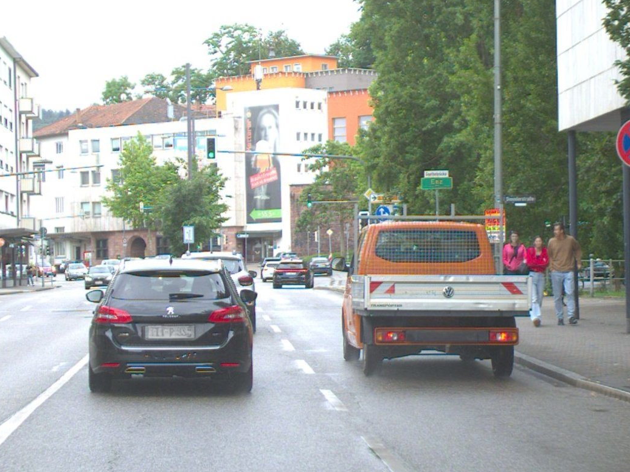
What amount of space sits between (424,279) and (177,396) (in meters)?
4.90

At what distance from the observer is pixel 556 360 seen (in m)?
28.2

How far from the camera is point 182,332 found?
2131 centimetres

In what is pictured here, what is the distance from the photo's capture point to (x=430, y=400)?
22.2 meters

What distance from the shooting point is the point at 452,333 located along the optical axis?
84.8ft

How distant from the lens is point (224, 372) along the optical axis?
69.9 ft

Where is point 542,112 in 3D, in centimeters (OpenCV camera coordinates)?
(612, -331, 5609)

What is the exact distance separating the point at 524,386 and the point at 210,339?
4945mm

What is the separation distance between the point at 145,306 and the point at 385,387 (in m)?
4.05

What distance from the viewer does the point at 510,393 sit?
2342 cm

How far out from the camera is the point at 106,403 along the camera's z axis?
70.8 ft

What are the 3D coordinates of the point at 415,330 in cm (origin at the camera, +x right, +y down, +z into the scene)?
(120, 112, 2483)

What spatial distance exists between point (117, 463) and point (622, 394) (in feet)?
28.3

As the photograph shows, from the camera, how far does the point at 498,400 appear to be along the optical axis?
22317mm

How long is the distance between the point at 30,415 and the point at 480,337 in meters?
6.48

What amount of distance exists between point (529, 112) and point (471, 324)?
30209 mm

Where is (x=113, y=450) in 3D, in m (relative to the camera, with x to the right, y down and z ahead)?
(-1.58, 1.67, 16.27)

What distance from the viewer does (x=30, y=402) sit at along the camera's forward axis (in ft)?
71.2
